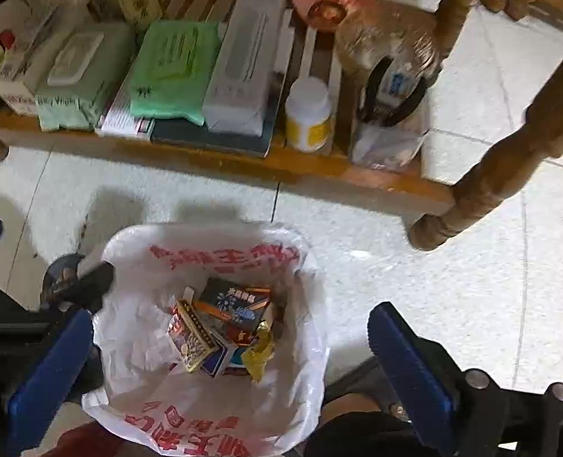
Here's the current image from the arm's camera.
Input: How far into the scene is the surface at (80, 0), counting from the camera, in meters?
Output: 0.395m
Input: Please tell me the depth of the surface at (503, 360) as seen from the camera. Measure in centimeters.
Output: 49.7cm
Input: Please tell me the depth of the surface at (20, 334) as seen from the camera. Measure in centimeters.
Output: 10.1cm
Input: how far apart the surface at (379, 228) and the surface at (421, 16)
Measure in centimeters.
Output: 37.0cm
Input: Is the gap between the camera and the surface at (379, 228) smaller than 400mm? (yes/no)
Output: no
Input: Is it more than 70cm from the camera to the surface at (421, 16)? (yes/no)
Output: no
